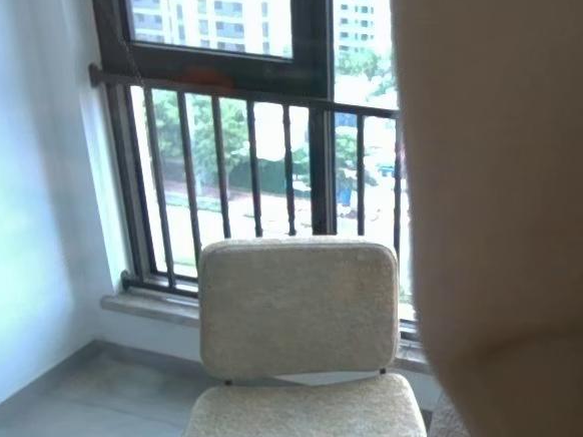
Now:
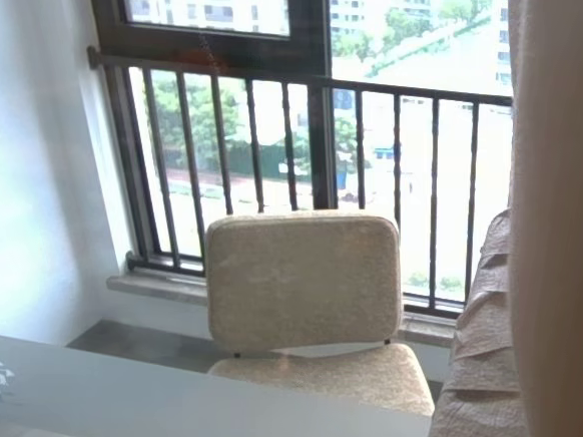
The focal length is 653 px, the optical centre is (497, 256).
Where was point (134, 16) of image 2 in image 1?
[140, 34]
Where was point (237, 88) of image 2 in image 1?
[241, 106]
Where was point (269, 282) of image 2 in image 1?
[264, 307]
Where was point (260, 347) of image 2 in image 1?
[252, 374]
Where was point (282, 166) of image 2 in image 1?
[283, 184]
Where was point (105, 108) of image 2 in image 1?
[105, 126]
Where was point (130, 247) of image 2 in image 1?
[126, 266]
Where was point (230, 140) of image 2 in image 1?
[236, 156]
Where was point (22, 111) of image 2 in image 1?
[21, 127]
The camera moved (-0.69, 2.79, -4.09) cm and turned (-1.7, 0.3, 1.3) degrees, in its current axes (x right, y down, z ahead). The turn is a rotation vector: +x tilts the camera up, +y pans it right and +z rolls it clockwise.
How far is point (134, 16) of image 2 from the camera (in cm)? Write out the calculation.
Same point in image 1: (140, 34)
Lens distortion: too large to triangulate
Estimated depth ≈ 193.7 cm
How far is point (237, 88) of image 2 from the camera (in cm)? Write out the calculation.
Same point in image 1: (241, 106)
Lens distortion: small
Without the rotation = (241, 106) rotated by (1.7, -0.3, -1.3) degrees = (232, 91)
Disparity in x = 232 - 237 = -5 px, too small to triangulate
Estimated depth ≈ 195.5 cm
